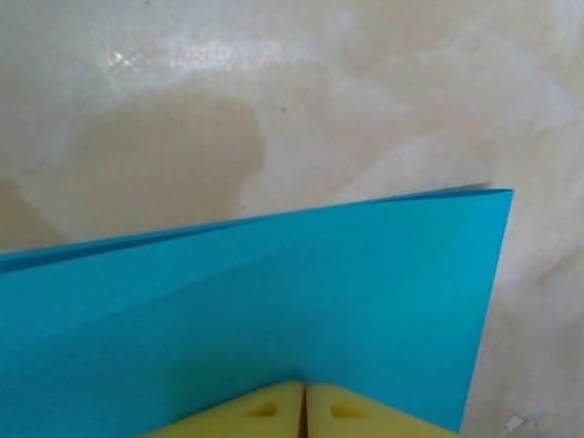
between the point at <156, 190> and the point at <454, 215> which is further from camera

The point at <454, 215>.

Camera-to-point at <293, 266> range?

~8.3cm.

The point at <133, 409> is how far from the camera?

~7.4cm.

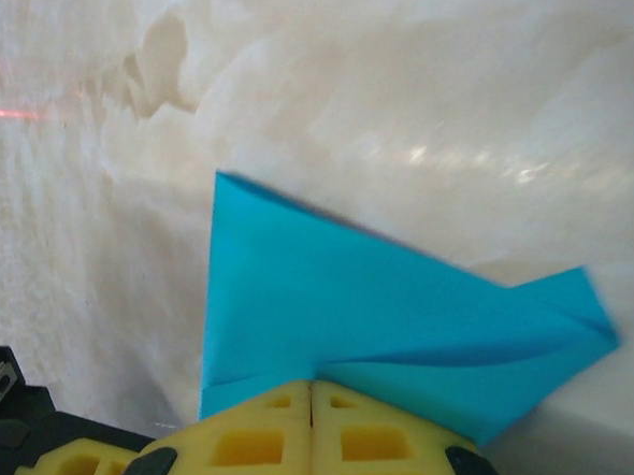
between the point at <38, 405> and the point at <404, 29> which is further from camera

The point at <38, 405>.

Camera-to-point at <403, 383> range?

~7.8cm.

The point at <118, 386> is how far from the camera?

~18.6cm.

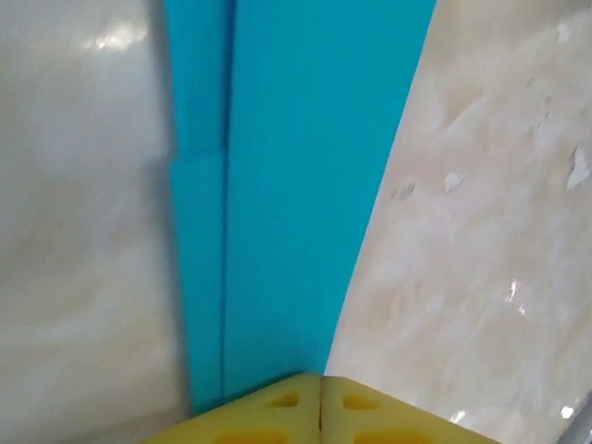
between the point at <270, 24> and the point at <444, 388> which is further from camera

The point at <444, 388>.

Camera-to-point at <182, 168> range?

~6.9cm.

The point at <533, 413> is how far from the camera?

~16.6cm.

